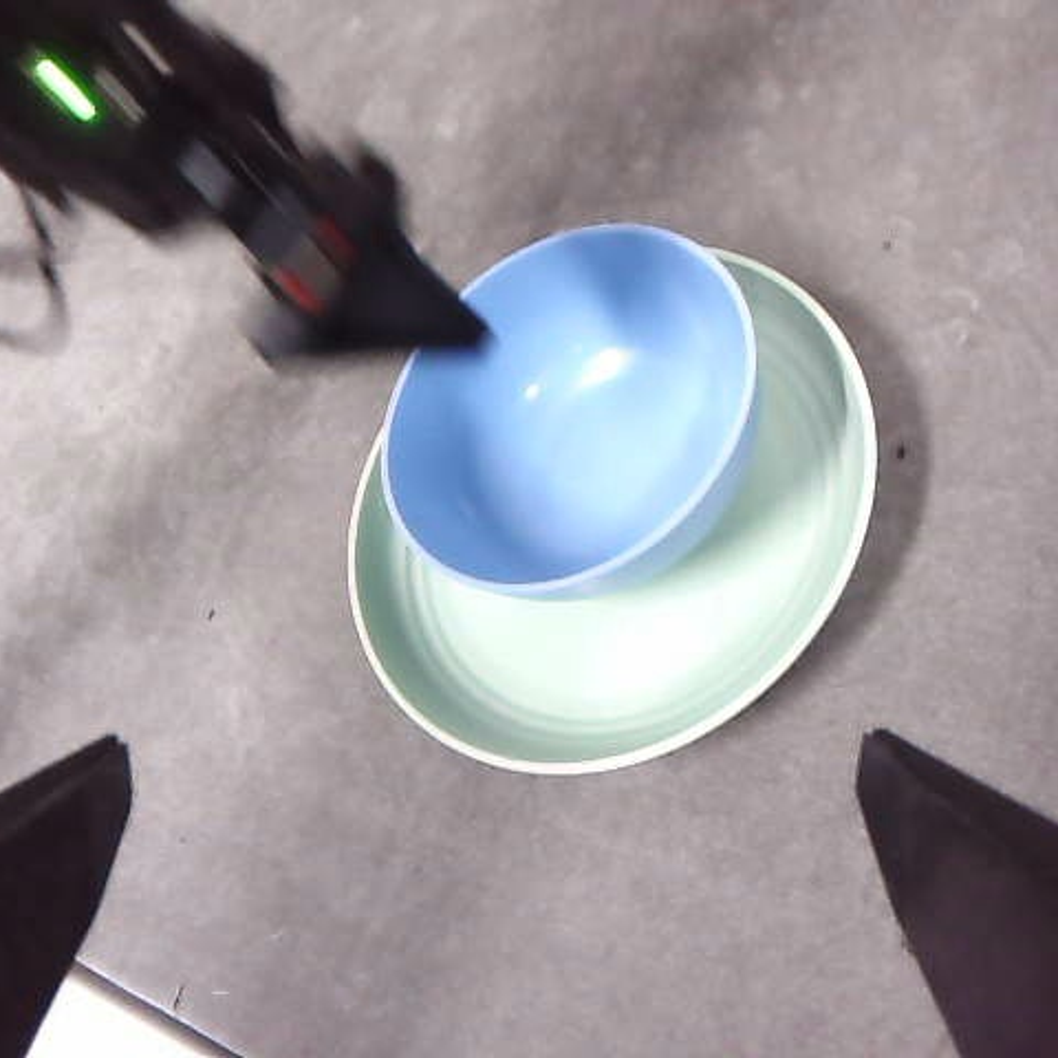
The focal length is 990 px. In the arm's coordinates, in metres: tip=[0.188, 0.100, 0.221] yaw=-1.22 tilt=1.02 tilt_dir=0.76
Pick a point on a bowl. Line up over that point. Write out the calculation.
Bowl: pixel (569, 406)
Going straight down, the gripper lands at: (892, 953)
Error right in the image ≈ -0.080 m
Error up in the image ≈ 0.202 m
Image right, in the arm's axes = (cos(yaw), sin(yaw)) = (cos(-1.22), sin(-1.22)) = (0.344, -0.939)
Image up, in the arm's axes = (-sin(yaw), cos(yaw)) = (0.939, 0.344)
Move = error right · image right + error up · image up = -0.080 · (0.344, -0.939) + 0.202 · (0.939, 0.344) = (0.162, 0.145) m
Target = tip + move = (0.188, 0.100) + (0.162, 0.145) = (0.350, 0.245) m
Distance to move = √(0.162² + 0.145²) = 0.217 m
Lined up to begin with (within 0.02 m)? 0.217 ≥ 0.02, so no
